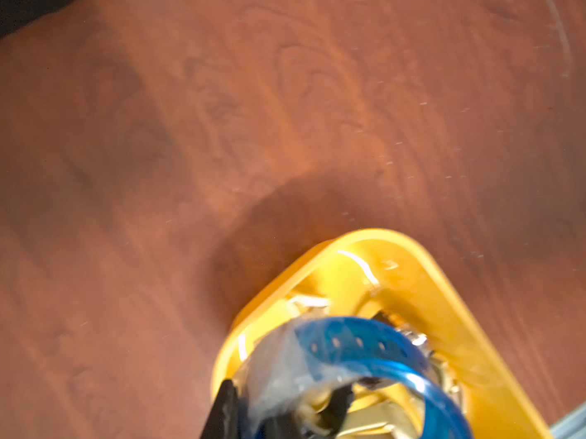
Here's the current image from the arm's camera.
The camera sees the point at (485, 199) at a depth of 0.28 m.
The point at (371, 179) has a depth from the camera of 0.25 m.
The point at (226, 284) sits 0.23 m from the camera.
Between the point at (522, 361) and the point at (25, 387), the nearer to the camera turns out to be the point at (25, 387).
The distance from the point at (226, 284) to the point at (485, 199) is 0.24 m.
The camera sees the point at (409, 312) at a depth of 0.25 m.
